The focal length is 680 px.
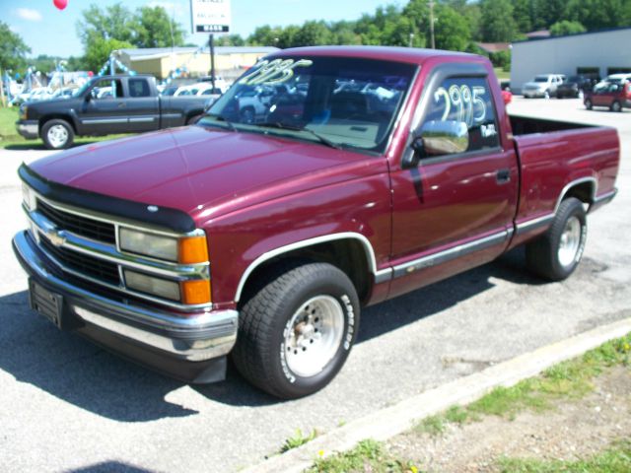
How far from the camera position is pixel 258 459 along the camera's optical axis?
10.6 feet

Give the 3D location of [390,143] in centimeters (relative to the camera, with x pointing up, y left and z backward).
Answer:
(56, -45, -409)

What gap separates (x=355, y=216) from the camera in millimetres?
3785

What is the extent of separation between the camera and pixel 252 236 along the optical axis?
10.9 feet

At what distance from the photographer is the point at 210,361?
132 inches

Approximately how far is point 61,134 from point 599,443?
15.4 m

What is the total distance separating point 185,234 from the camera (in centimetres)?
311

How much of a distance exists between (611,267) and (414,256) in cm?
317

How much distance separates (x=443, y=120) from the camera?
14.7 feet

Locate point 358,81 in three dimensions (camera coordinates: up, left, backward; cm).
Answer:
(102, -28, -448)

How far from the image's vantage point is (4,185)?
10766 mm

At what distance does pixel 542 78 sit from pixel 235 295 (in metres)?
50.9

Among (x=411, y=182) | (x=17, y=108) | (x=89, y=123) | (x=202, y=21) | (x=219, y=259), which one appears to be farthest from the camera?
(x=17, y=108)

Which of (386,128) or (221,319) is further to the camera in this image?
(386,128)

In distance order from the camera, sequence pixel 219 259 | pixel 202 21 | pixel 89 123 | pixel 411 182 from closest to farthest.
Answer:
pixel 219 259 < pixel 411 182 < pixel 89 123 < pixel 202 21

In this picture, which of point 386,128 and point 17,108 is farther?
point 17,108

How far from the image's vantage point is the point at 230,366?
4191 mm

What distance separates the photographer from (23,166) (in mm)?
4387

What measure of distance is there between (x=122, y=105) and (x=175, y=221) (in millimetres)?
14646

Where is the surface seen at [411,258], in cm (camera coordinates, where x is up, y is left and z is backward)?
(-14, -60, -425)

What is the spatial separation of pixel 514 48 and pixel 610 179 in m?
62.7

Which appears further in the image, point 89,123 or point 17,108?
point 17,108

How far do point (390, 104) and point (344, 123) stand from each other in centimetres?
31
